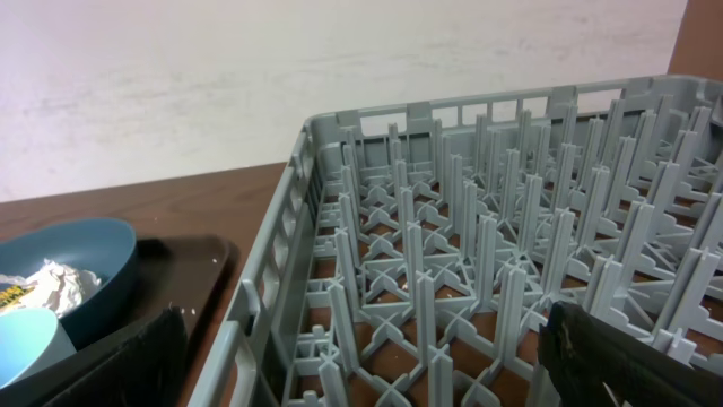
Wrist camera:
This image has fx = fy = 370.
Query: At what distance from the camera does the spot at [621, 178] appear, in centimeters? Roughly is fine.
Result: 36
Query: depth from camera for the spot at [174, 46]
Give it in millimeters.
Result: 521
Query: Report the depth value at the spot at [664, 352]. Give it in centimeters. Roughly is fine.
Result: 23
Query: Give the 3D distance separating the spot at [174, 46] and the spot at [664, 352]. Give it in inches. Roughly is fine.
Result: 25
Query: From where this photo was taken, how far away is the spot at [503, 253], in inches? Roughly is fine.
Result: 13
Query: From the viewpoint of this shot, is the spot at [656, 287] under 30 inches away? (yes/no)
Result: Yes.
